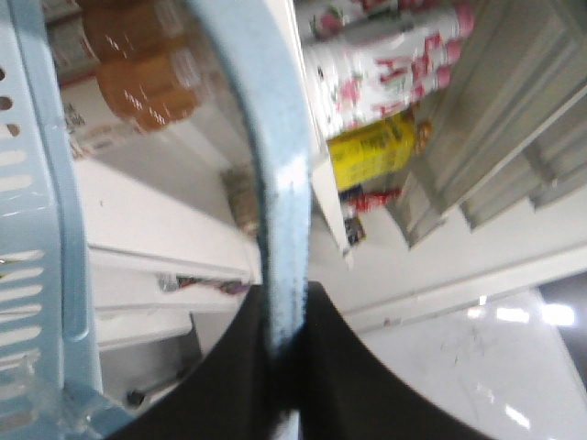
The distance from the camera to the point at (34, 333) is 10.0 in.
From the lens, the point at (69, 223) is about 10.5 in away.
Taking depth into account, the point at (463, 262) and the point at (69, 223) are 86.7 in apart.
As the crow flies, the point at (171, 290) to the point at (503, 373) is 53.9 in.
